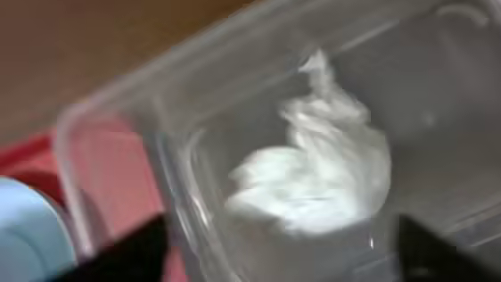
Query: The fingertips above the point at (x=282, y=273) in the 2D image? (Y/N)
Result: Y
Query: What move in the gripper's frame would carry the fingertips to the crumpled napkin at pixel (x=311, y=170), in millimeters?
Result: right 21; down 53; forward 109
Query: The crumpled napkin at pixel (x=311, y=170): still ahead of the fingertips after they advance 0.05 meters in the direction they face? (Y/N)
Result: Y
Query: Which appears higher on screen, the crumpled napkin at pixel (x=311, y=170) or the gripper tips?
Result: the crumpled napkin at pixel (x=311, y=170)
